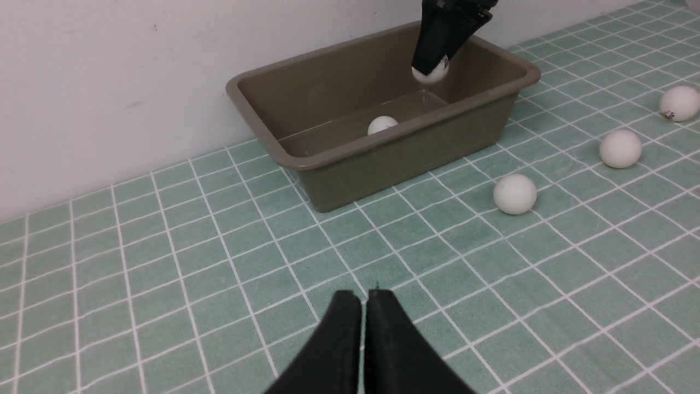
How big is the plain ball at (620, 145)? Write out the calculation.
Real span ≈ 4.1 cm
Edges: (620, 129), (620, 168)
Span in pixels = 168 - 129 = 39 px
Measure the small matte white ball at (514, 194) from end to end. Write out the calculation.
Real span ≈ 4.0 cm
Edges: (493, 194), (536, 194)
Span in pixels = 536 - 493 = 43 px
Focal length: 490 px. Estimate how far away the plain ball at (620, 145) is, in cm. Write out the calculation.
Depth = focal length * real span / span in pixels = 490 * 4.1 / 39 = 51.5 cm
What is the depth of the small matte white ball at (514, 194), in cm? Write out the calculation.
Depth = focal length * real span / span in pixels = 490 * 4.0 / 43 = 45.6 cm
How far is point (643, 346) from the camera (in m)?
0.37
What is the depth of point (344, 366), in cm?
8.1
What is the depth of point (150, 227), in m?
0.55
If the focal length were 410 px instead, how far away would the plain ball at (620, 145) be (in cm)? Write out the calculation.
Depth = focal length * real span / span in pixels = 410 * 4.1 / 39 = 43.1 cm
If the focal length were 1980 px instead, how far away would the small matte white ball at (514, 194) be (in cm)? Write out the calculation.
Depth = focal length * real span / span in pixels = 1980 * 4.0 / 43 = 184.2 cm
